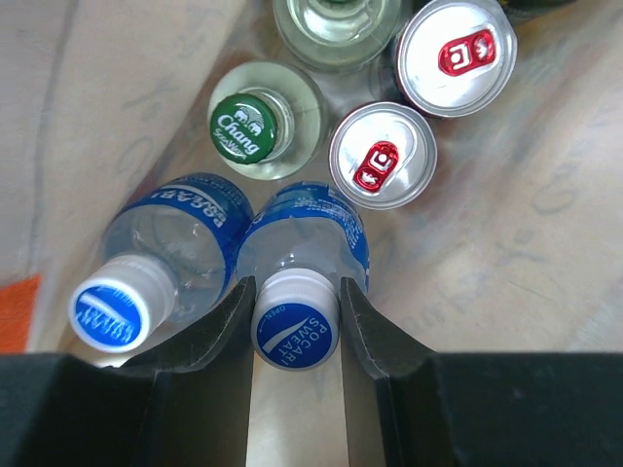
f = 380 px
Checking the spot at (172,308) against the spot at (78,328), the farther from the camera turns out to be the spot at (172,308).
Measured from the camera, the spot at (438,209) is 22.9 centimeters away.
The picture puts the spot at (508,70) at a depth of 16.8 centimeters.
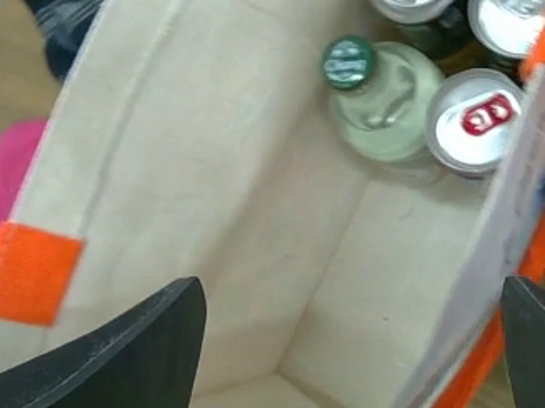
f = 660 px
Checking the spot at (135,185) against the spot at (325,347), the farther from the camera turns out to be the spot at (325,347).
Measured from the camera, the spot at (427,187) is 44.6 centimeters away.
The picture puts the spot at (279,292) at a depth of 43.7 centimeters.
